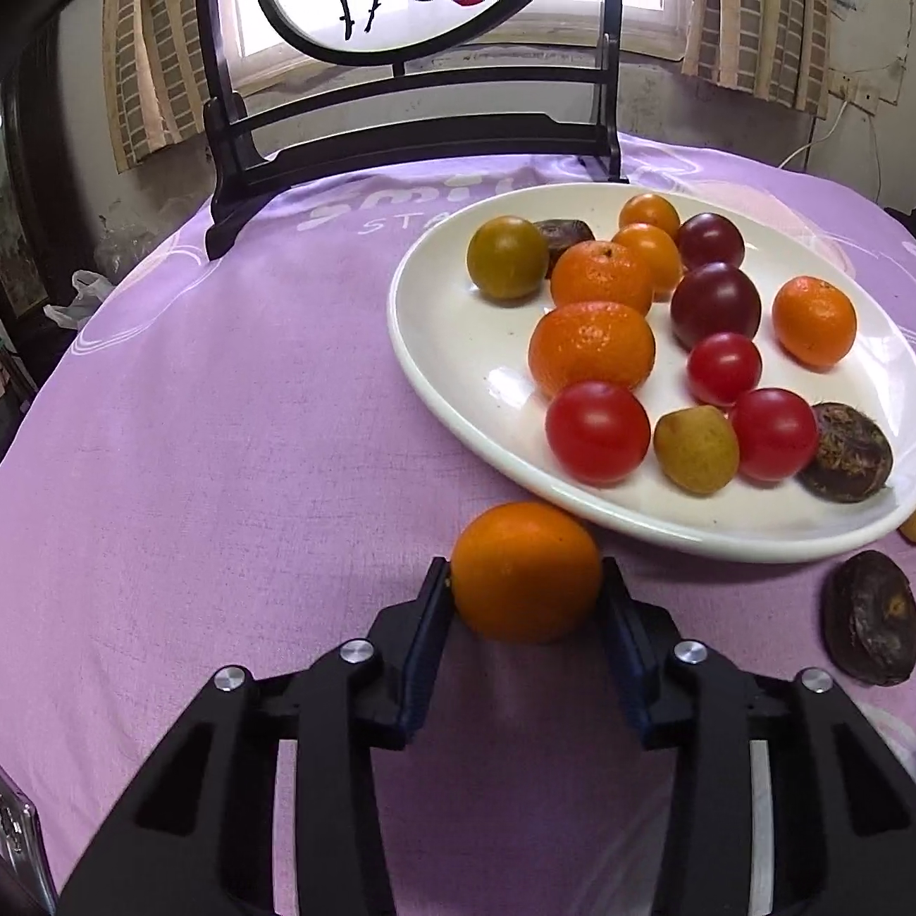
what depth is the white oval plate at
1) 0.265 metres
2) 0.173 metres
2) 0.173 metres
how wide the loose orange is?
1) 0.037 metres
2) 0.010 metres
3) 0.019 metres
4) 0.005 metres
1) 0.037 metres
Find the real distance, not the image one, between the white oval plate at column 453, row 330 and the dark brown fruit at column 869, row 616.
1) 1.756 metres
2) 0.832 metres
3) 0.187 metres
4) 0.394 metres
3) 0.187 metres
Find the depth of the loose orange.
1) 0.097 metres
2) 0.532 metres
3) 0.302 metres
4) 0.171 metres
1) 0.097 metres
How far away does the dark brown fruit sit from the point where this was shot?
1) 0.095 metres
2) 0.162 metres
1) 0.095 metres
